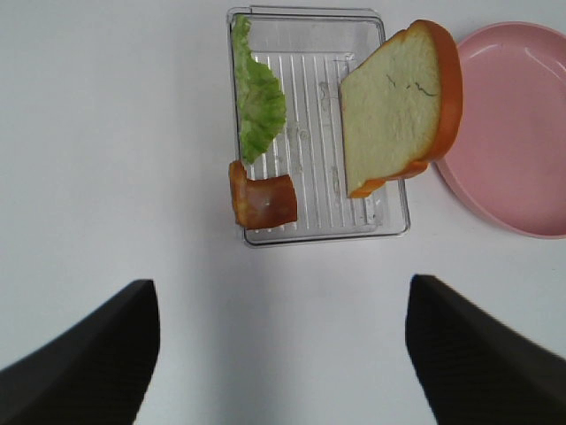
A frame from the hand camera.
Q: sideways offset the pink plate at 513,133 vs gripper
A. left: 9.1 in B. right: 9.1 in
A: B
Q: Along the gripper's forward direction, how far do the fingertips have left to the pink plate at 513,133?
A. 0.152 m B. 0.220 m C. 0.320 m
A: C
